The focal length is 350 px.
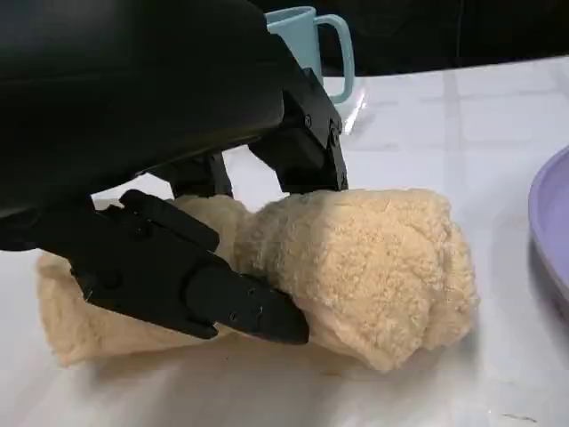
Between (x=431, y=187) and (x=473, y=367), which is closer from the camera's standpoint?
(x=473, y=367)

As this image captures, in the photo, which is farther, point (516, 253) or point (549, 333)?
point (516, 253)

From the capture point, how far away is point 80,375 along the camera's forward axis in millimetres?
166

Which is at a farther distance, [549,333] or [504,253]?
[504,253]

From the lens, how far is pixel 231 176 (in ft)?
0.983

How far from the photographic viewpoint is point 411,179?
23.6cm

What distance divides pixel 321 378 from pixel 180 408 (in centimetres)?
5.9

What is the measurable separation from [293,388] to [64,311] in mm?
93

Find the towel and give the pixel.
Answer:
(373, 268)

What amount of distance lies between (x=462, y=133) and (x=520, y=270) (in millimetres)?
146

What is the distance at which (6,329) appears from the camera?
206 millimetres

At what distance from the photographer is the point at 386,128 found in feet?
1.009

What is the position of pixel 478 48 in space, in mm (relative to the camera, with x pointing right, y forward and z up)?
(359, 656, 316)

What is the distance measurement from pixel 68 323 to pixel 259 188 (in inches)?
6.54

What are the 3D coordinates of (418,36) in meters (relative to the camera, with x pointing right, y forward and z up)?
(0.247, 0.663, 0.343)

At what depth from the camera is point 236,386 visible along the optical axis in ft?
0.471

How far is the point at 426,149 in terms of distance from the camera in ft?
0.864

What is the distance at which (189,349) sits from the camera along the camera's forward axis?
0.164 metres
